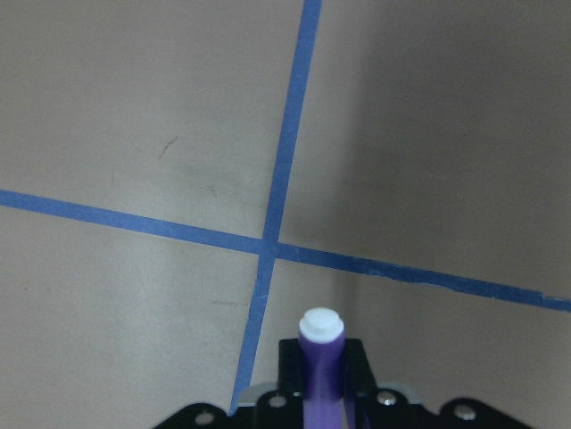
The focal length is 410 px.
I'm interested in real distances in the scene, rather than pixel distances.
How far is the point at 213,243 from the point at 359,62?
0.453ft

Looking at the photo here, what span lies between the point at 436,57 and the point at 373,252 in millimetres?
119

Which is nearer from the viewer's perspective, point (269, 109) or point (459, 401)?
point (459, 401)

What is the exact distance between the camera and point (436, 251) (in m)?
0.26

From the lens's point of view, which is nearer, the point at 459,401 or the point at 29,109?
the point at 459,401

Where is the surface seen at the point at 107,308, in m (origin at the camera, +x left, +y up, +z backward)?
(0.116, -0.059, -0.265)

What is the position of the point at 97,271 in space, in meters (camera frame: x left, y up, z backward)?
(0.120, -0.035, -0.261)

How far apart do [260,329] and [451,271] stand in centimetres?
12.6

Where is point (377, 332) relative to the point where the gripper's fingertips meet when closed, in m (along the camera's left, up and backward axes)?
(-0.046, -0.017, -0.107)

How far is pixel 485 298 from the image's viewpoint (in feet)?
0.86

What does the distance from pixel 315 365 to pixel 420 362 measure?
0.531ft

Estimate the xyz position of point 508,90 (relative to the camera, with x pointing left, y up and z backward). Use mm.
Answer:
(-128, 73, -240)

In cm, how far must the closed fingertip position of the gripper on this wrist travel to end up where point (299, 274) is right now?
10.2

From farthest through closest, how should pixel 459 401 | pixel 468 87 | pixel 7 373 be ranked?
1. pixel 7 373
2. pixel 468 87
3. pixel 459 401

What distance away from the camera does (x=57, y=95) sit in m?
0.24

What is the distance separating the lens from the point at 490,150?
24.6cm

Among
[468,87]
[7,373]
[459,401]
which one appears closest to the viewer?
[459,401]

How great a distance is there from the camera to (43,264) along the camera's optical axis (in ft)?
0.85

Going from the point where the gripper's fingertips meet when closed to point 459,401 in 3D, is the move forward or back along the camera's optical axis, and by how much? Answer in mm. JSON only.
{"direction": "back", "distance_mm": 50}

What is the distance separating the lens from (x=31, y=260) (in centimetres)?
26.0

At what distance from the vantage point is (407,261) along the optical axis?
25.8 centimetres

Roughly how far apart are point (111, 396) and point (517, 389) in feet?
0.89

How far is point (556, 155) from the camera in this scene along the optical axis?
0.807ft

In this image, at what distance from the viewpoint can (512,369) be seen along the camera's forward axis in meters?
0.27

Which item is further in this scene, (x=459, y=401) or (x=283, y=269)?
(x=283, y=269)

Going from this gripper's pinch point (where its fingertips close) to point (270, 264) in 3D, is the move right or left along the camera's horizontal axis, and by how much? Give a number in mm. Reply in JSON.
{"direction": "left", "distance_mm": 23}

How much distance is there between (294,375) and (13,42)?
24.4 cm
